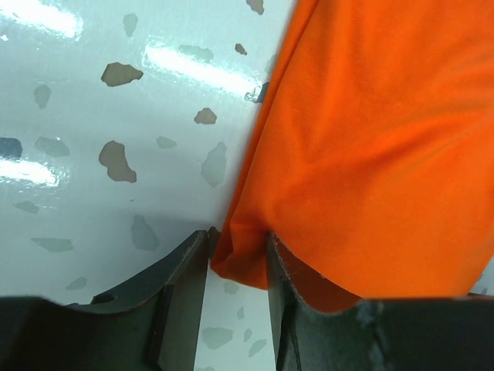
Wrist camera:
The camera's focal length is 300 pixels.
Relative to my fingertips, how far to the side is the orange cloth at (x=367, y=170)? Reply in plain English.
In the left-right direction, the orange cloth is displaced from the claw by 7.1 centimeters right.
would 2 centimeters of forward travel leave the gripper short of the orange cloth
yes
